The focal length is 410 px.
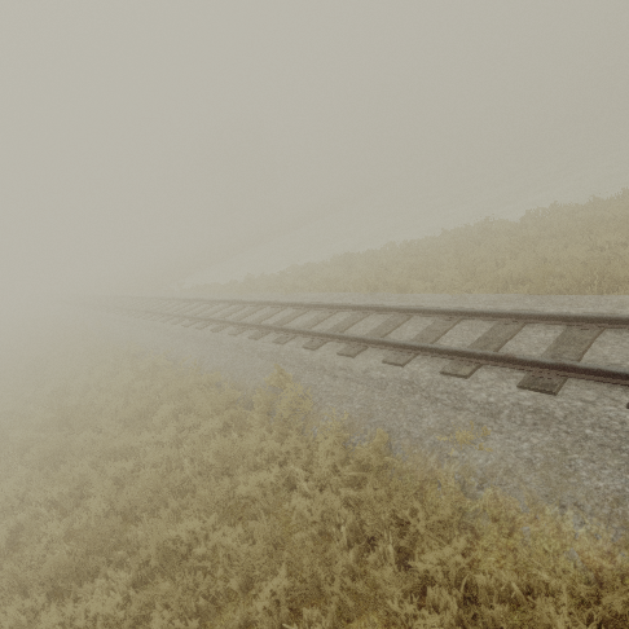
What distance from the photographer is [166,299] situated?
21.6 meters

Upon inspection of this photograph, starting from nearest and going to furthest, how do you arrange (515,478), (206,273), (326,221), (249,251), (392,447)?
1. (515,478)
2. (392,447)
3. (206,273)
4. (249,251)
5. (326,221)

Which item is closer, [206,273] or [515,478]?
[515,478]

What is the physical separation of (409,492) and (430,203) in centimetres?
3367

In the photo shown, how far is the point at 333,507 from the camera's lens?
5.28 metres

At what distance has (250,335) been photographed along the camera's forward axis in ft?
38.0

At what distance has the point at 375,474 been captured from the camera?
5.90 m

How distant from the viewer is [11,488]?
7.73 meters

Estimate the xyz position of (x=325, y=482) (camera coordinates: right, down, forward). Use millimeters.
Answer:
(138, 2339, 5915)

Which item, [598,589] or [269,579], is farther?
[269,579]

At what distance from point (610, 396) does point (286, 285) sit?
12.0 m

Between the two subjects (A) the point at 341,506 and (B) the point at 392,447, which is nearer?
(A) the point at 341,506

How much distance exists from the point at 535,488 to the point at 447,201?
107 feet

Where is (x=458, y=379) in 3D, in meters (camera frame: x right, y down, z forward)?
(2.21, 1.00, 6.59)

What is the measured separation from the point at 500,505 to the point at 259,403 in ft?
15.3

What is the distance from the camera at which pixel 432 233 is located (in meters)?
22.3

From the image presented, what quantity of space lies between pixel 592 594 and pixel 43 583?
21.9 feet

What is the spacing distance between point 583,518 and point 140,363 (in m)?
12.4

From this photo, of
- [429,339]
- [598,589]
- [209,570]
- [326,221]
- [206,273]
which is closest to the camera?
[598,589]

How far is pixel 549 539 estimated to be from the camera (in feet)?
14.0
